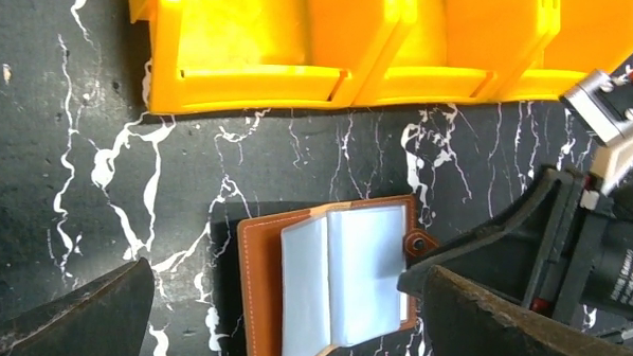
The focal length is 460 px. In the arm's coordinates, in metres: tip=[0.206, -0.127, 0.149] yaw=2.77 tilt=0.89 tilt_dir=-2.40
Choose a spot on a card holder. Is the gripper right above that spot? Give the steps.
Card holder: pixel (260, 245)
Spot straight below the gripper: (174, 221)
Offset right in the image ≈ 0.041 m
Offset up in the image ≈ -0.013 m
Image right, in the arm's axes = (cos(yaw), sin(yaw)) = (cos(2.77), sin(2.77)) = (-0.932, 0.363)
Image up, in the arm's axes = (-sin(yaw), cos(yaw)) = (-0.363, -0.932)
Move = offset right × image right + offset up × image up = 0.041 × (-0.932, 0.363) + (-0.013) × (-0.363, -0.932) = (-0.033, 0.027) m
Goal = tip + move = (0.206, -0.127) + (-0.033, 0.027) = (0.173, -0.100) m
Length of the move = √((-0.033)² + 0.027²) = 0.043 m
Lined up (within 0.02 m)? 0.043 ≥ 0.02, so no
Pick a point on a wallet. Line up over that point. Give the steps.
Wallet: pixel (326, 253)
Spot straight below the gripper: (174, 221)
Offset right in the image ≈ 0.099 m
Offset up in the image ≈ -0.026 m
Image right, in the arm's axes = (cos(yaw), sin(yaw)) = (cos(2.77), sin(2.77)) = (-0.932, 0.363)
Image up, in the arm's axes = (-sin(yaw), cos(yaw)) = (-0.363, -0.932)
Move = offset right × image right + offset up × image up = 0.099 × (-0.932, 0.363) + (-0.026) × (-0.363, -0.932) = (-0.083, 0.060) m
Goal = tip + move = (0.206, -0.127) + (-0.083, 0.060) = (0.123, -0.067) m
Length of the move = √((-0.083)² + 0.060²) = 0.102 m
Lined up to begin with (within 0.02 m)? 0.102 ≥ 0.02, so no
